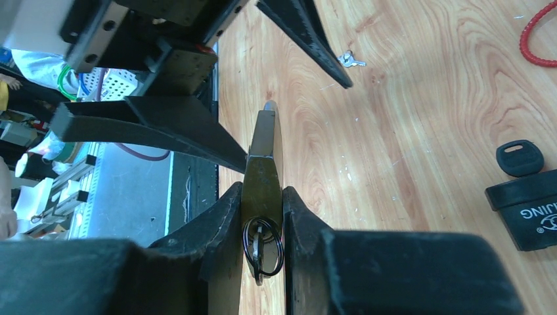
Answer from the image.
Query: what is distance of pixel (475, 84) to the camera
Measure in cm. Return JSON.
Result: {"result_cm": 26.8}
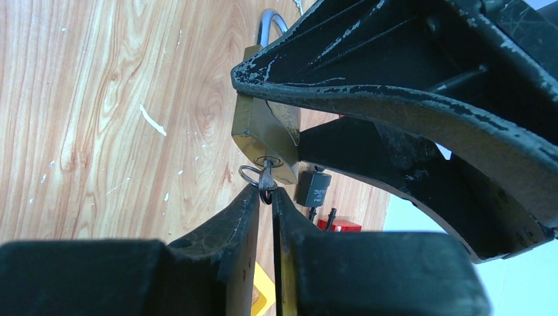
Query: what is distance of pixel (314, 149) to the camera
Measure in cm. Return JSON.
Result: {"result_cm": 17.4}
